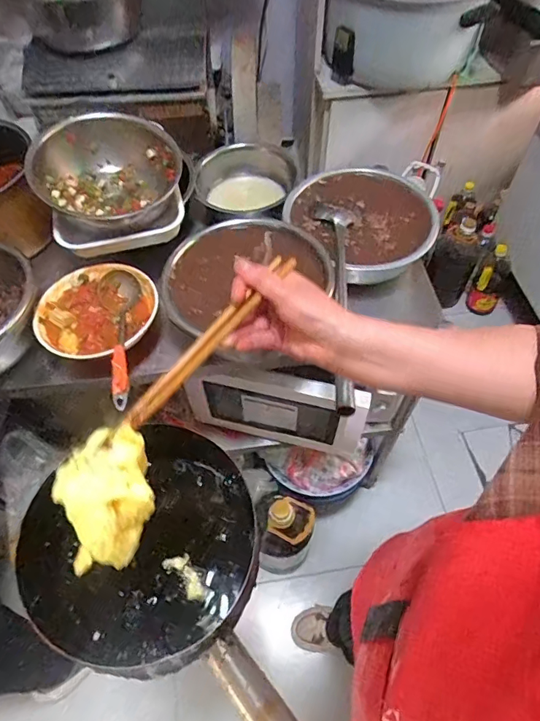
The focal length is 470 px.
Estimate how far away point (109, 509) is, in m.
0.32
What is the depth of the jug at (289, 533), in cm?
118.0
